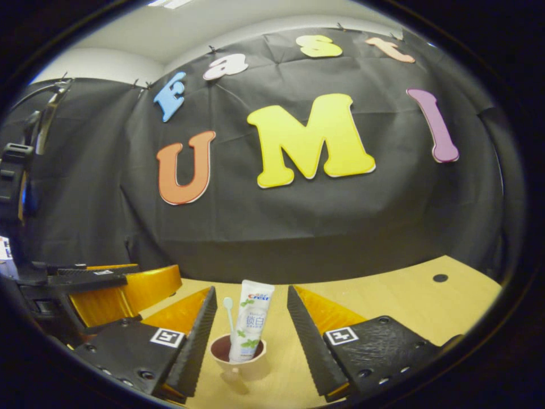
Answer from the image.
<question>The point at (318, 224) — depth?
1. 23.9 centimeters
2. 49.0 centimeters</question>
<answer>2</answer>
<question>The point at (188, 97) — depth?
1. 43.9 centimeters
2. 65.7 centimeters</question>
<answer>2</answer>
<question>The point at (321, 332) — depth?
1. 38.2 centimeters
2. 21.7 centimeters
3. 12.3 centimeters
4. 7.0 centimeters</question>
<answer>4</answer>
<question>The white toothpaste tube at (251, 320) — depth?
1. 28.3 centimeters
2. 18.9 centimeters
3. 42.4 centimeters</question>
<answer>2</answer>
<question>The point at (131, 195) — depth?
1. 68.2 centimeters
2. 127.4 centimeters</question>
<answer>1</answer>
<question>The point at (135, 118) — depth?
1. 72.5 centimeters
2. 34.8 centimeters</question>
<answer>1</answer>
